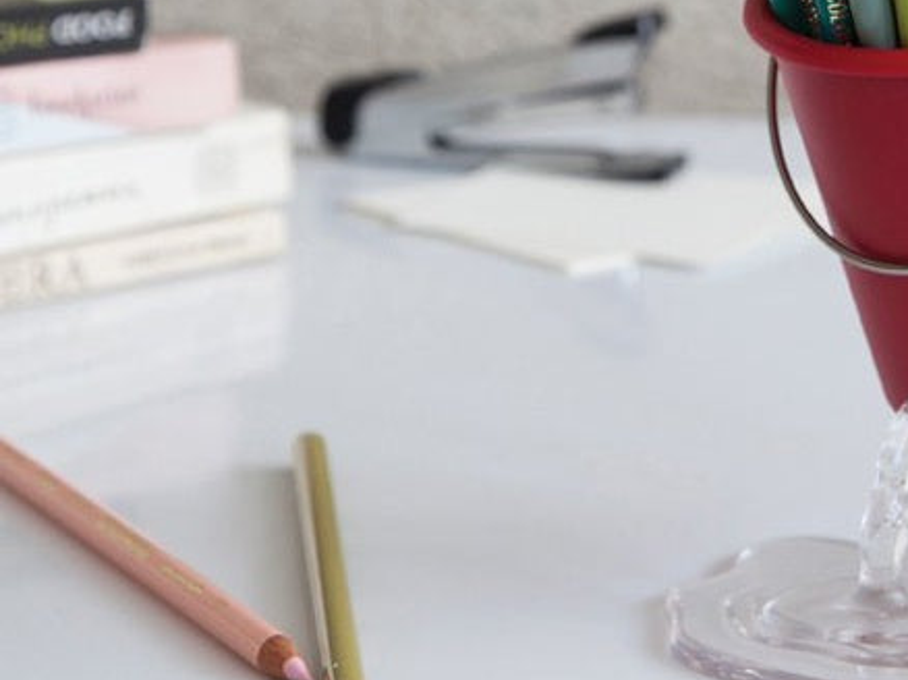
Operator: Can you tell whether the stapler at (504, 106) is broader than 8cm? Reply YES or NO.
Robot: NO
